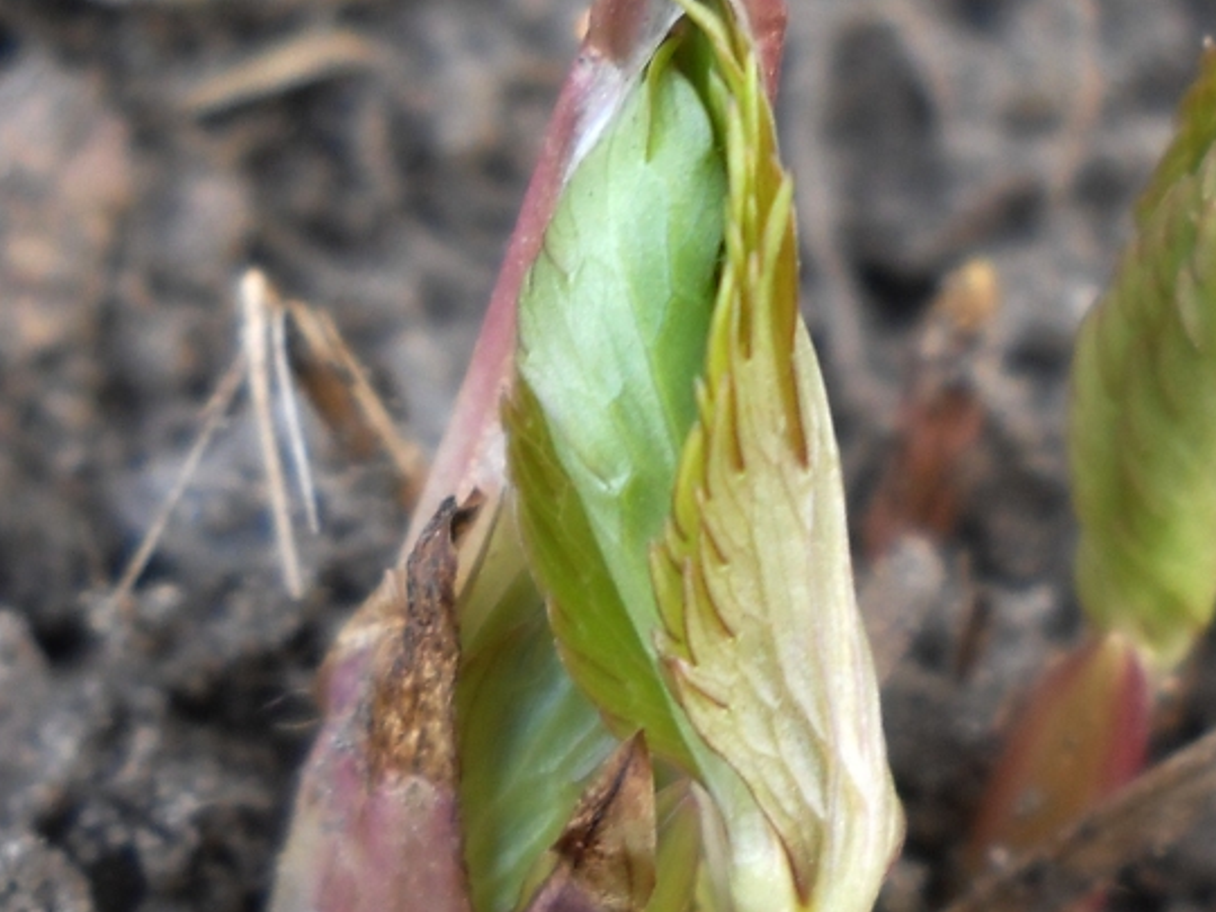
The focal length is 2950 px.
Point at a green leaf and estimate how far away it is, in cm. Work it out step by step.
Location: (769, 523)
Edges: (714, 16), (802, 901)
Size in the image = sqrt((802 - 714)**2 + (901 - 16)**2) = 889 px
Actual size ~ 3.2 cm
Distance from the camera = focal length * actual size / size in the image = 2950 * 3.2 / 889 = 10.6 cm
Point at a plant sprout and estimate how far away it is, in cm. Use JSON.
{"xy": [597, 649], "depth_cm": 10.9}
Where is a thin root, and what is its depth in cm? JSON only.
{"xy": [1084, 856], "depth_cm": 13.1}
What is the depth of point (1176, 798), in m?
0.13
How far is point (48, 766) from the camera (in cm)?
13.1
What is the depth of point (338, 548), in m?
0.14
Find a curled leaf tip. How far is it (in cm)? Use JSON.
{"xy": [1205, 332], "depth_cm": 11.9}
